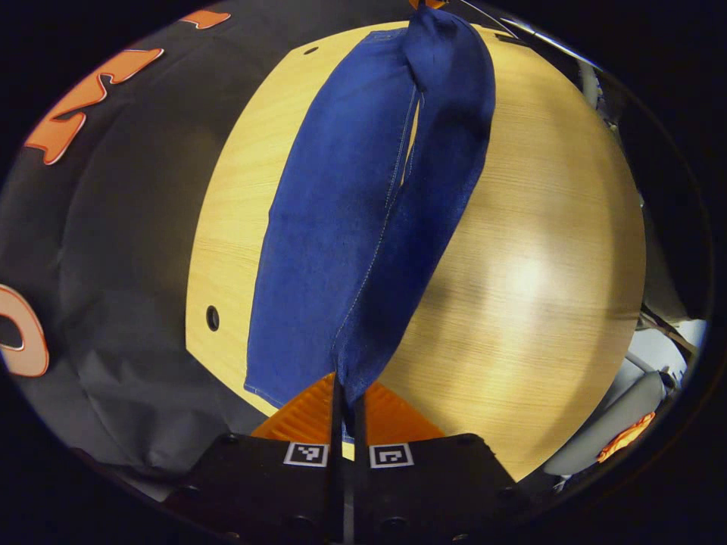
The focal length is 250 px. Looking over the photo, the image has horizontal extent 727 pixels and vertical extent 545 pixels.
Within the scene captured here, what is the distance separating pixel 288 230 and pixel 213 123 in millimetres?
544

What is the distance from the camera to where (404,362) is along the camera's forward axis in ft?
0.79

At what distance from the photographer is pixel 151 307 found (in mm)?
420

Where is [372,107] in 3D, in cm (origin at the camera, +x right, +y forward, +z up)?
(1.8, 28.5, 28.3)

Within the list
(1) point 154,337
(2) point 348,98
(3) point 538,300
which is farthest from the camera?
(1) point 154,337

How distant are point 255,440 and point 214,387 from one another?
2.152 feet

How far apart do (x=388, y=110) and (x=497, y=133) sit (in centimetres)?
15.8

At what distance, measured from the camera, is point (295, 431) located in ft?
0.26

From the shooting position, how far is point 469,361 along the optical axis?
210mm

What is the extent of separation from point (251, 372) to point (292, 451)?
357 mm

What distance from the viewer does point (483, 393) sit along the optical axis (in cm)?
19.7

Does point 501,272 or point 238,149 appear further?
point 238,149

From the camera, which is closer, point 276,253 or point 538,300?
point 538,300

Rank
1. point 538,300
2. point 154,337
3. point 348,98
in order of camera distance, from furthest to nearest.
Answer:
point 154,337 → point 348,98 → point 538,300

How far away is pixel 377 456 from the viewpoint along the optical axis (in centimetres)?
6.0

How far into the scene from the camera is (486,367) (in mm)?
201

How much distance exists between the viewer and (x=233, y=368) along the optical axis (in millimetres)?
383

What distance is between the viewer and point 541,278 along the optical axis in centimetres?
18.5

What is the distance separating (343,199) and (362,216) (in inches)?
1.63

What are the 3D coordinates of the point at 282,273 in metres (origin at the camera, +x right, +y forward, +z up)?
(-0.114, 0.330, -0.002)

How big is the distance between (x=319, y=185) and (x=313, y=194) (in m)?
0.02

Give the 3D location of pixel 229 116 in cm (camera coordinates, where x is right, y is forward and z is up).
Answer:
(-39.3, 50.1, 54.1)
